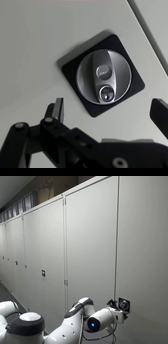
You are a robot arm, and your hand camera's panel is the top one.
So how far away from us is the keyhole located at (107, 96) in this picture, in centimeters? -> 21.0 cm.
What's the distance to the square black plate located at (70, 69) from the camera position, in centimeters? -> 21.6 cm.
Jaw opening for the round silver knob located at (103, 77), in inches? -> 2.9 in.
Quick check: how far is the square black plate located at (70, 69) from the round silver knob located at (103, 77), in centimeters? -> 4.6 cm.
